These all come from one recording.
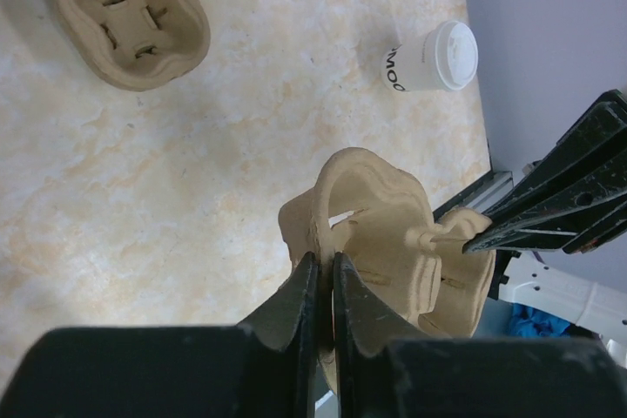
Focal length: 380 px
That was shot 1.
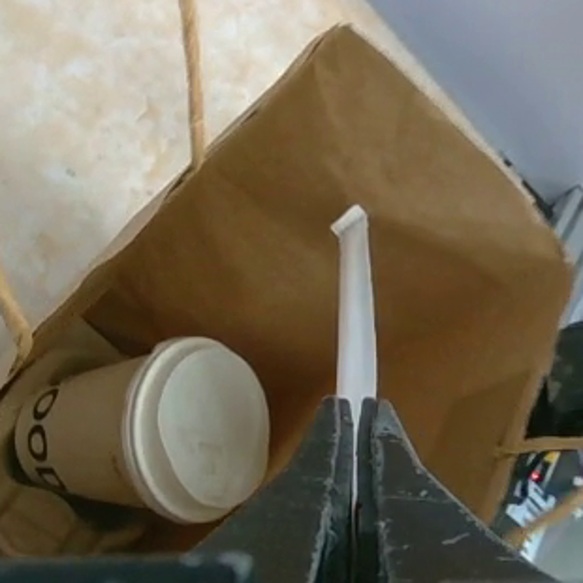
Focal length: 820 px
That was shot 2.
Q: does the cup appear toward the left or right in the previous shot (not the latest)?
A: right
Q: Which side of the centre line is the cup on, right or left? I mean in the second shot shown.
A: left
